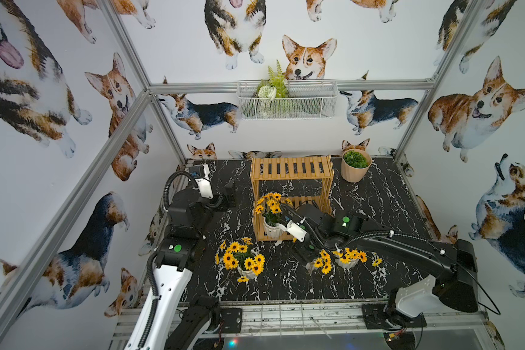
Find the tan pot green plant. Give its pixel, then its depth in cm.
(355, 163), 106.4 cm
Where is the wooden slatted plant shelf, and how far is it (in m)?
(310, 168), 0.822 m
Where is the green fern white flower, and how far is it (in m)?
(275, 87), 0.834 m
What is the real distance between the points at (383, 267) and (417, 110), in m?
0.73
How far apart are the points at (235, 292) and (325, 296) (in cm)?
32.5
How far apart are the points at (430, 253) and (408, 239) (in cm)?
4.3
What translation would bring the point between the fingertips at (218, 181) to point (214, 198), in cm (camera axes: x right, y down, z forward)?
1.6, 4.4, -9.5
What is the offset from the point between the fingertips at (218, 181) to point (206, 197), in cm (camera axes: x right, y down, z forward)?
-0.5, 4.2, -9.8
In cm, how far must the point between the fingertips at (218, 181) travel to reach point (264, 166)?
19.0
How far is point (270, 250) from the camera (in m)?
0.92
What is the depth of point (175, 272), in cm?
45.4
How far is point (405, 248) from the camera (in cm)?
45.9
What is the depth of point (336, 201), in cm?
106.5
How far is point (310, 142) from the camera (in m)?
1.22
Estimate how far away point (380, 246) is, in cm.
47.6
